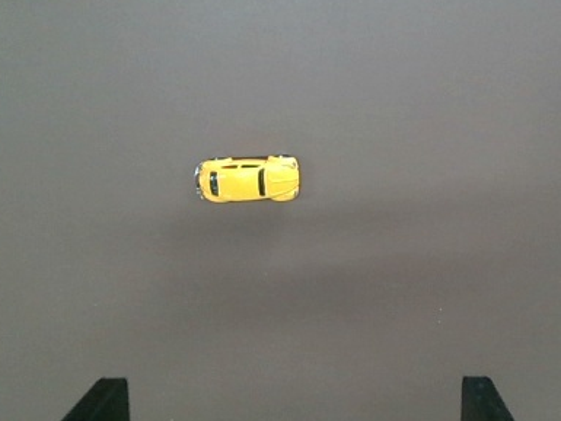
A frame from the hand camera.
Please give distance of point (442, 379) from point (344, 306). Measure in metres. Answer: ~0.150 metres
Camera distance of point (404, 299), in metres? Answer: Approximately 0.648 metres.
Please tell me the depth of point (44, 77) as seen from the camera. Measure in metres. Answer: 0.609 metres, roughly.
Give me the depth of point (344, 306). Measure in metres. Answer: It's roughly 0.654 metres from the lens.
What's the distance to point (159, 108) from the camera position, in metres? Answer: Close to 0.610 metres.
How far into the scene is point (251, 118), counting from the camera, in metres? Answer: Estimated at 0.607 metres.
